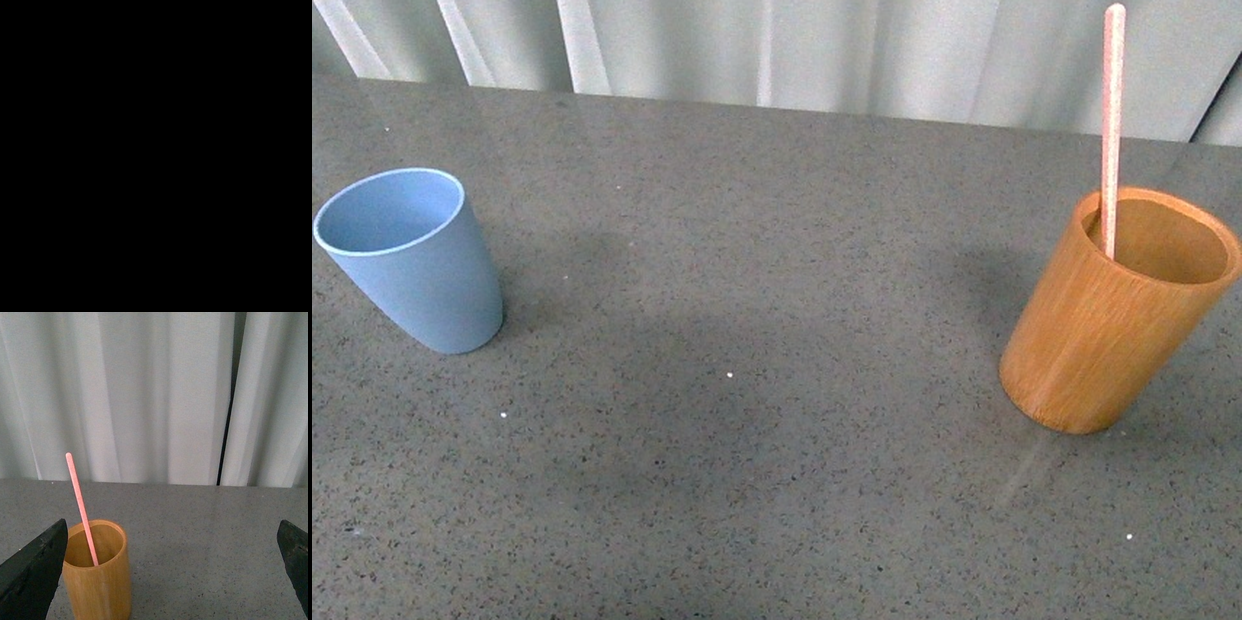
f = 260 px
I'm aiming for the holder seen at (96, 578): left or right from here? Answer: left
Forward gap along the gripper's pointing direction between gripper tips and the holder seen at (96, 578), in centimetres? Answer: 9.7
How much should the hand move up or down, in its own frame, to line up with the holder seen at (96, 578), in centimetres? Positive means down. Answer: 16.1
